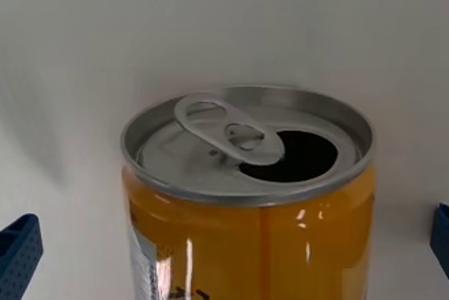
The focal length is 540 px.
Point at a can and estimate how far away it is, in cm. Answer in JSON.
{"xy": [249, 242], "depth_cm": 9.0}
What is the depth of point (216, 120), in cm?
12.5
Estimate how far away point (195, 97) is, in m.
0.134
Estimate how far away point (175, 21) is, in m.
0.135
